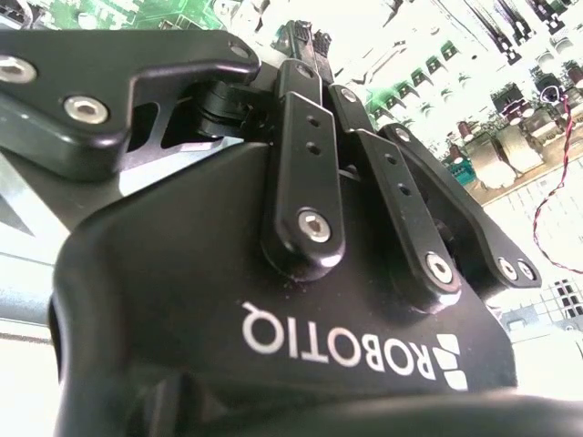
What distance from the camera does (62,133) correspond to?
0.227 ft

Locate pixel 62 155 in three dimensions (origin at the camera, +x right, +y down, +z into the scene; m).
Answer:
(-0.046, -0.013, 0.072)

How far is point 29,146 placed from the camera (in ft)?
0.236

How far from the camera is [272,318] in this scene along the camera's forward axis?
64 mm

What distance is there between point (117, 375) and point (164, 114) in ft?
0.256

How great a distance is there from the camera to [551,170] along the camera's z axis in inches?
8.94

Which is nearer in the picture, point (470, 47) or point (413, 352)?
point (413, 352)

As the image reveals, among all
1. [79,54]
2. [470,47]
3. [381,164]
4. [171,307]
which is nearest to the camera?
[171,307]

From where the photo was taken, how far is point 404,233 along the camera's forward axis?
85 mm

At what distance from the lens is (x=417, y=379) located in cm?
6.9

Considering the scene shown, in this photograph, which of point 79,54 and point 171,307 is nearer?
point 171,307

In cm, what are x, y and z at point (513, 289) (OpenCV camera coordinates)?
(6.1, 2.0, 9.7)

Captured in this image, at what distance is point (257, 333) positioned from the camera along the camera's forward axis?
0.061 metres

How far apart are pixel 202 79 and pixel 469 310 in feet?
0.319

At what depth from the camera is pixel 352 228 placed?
9.0 cm

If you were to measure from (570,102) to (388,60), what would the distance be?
0.387 feet

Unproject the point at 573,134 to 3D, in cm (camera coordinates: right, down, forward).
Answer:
(17.7, -5.2, 22.2)

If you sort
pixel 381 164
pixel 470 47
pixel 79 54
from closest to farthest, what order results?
pixel 79 54 < pixel 381 164 < pixel 470 47

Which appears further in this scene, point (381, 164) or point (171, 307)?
point (381, 164)

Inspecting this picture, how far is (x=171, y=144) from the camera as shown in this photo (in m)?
0.120

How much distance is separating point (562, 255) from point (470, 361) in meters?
0.175
